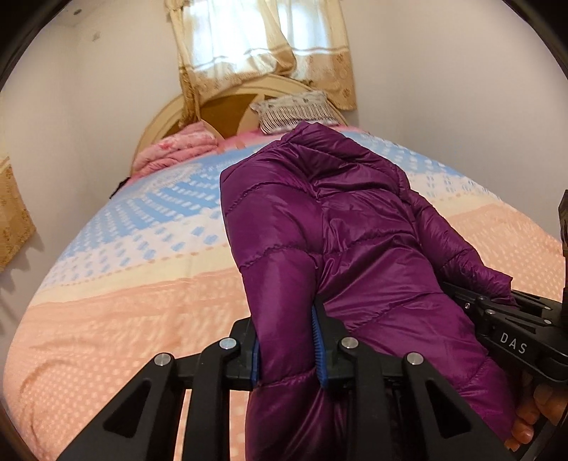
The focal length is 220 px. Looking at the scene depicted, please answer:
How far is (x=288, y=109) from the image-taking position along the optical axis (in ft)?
4.032

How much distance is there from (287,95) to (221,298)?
4.870 ft

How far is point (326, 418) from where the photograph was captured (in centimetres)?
7.8

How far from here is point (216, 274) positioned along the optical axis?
0.298 meters

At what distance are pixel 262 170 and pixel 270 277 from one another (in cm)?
9.9

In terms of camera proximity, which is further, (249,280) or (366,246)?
(366,246)

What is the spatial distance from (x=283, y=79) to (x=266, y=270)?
1.623m

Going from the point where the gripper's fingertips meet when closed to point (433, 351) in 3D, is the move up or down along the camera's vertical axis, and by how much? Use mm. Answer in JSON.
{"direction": "down", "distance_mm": 25}

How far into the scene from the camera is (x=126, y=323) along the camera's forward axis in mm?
231

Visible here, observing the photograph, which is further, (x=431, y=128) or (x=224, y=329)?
(x=431, y=128)

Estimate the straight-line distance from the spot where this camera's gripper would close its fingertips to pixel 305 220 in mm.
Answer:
53

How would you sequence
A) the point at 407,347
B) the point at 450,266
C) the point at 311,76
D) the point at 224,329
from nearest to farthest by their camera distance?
the point at 407,347 < the point at 450,266 < the point at 224,329 < the point at 311,76

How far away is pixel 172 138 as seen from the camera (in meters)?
1.047

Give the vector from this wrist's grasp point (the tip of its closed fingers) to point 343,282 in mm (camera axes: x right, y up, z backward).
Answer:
(36, 11, -1)

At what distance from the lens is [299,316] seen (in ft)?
0.327

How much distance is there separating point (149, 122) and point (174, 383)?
5.937 ft

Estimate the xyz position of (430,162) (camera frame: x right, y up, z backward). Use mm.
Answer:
(472, 264, -565)

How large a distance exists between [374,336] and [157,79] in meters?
1.859

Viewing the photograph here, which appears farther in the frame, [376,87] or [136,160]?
[376,87]

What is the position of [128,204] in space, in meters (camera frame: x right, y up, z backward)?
(-0.592, 0.150, -0.665)

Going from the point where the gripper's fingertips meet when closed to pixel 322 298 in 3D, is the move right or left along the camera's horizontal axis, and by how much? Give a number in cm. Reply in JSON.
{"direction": "right", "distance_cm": 2.2}

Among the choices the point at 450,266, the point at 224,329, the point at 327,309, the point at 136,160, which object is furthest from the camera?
the point at 136,160

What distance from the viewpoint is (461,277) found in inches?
5.49

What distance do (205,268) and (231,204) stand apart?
0.182 meters

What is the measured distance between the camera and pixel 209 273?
302mm

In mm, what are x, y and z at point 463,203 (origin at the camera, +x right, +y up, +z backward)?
(373, 85, -343)

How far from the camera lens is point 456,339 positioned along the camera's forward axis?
0.093 m
